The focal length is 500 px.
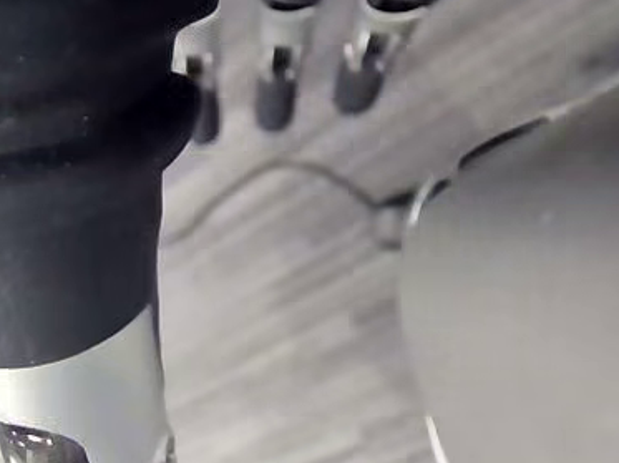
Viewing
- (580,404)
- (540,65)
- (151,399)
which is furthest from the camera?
(540,65)

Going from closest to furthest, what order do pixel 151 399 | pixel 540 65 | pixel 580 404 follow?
1. pixel 151 399
2. pixel 580 404
3. pixel 540 65

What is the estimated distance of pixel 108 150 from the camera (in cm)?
5.7

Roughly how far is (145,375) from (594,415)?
8.9cm

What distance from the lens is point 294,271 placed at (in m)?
0.628

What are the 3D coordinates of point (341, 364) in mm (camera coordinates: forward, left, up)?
(639, -37, -162)

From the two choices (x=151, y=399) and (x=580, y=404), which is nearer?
(x=151, y=399)

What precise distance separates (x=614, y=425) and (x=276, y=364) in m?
0.563

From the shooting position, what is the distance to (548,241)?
0.397 ft

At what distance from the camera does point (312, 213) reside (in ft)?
2.017

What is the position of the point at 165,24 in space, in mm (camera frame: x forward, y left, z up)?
(57, 17, 25)

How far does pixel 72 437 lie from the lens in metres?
0.074

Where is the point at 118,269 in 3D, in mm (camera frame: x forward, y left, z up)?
(67, 27, -5)

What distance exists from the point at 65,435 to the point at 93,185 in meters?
0.042

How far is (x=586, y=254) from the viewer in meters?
0.114

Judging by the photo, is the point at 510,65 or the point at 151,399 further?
the point at 510,65

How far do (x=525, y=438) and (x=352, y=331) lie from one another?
1.677 feet

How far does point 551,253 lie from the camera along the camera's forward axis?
120 millimetres

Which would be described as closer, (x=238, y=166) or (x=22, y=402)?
(x=22, y=402)

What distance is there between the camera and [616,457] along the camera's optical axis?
10.7cm

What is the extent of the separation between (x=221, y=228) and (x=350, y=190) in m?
0.171

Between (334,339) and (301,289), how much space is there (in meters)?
0.073

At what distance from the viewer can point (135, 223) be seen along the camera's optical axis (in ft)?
0.218
